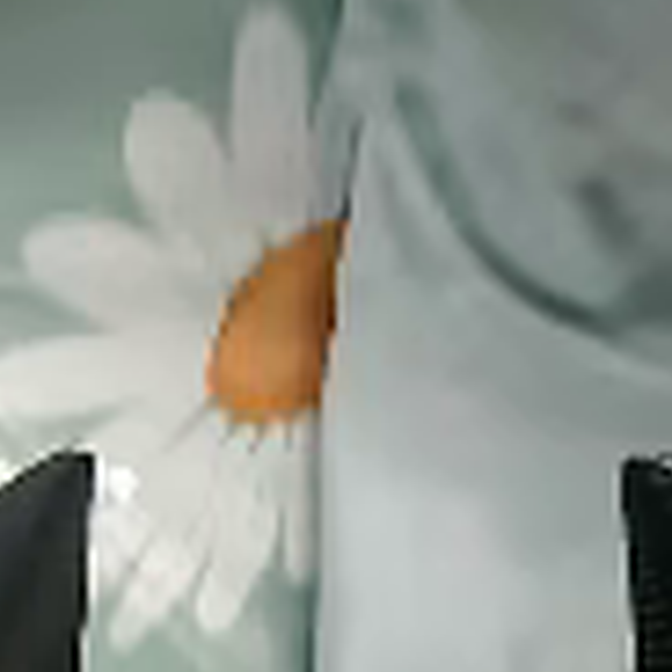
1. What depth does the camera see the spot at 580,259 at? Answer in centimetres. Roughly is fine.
Approximately 30 centimetres
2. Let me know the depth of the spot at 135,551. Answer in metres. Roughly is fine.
Approximately 0.27 metres
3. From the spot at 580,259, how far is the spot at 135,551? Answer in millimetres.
Approximately 91 millimetres
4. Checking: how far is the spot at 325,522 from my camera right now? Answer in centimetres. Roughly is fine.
Approximately 30 centimetres
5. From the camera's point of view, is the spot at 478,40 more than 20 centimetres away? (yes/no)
Yes
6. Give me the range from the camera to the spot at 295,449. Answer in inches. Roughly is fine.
Approximately 11 inches
